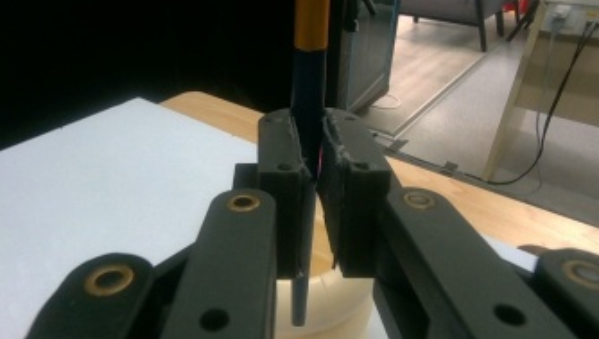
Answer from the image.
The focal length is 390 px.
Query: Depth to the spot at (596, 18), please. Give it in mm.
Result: Approx. 1153 millimeters.
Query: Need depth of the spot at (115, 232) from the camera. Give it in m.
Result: Approx. 0.344 meters.
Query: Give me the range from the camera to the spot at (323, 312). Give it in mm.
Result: Approx. 190 millimeters.
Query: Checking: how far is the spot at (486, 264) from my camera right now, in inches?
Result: Approx. 2.5 inches.
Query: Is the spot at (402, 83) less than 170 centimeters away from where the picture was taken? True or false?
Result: False.
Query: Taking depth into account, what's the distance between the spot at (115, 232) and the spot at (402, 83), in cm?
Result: Approx. 238.0 centimeters.
